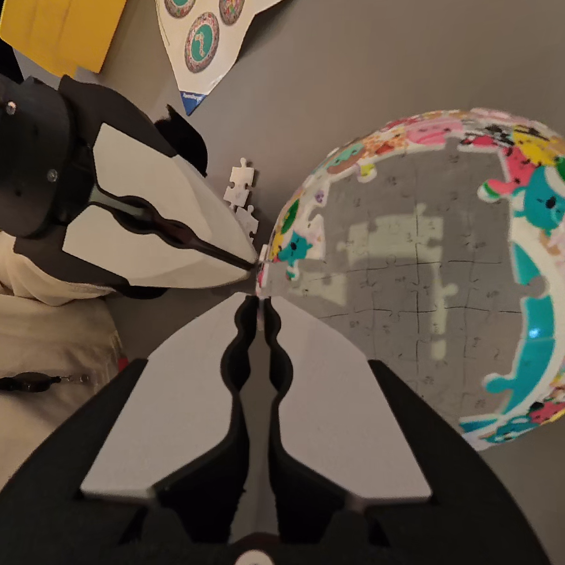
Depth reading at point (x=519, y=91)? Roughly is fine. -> 8 in.
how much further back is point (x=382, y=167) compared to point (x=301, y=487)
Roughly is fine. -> 2 in.
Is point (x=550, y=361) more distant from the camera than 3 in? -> Yep.
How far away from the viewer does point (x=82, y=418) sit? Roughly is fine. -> 3 in.
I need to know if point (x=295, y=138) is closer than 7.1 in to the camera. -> Nope.
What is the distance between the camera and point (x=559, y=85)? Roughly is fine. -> 8 in.
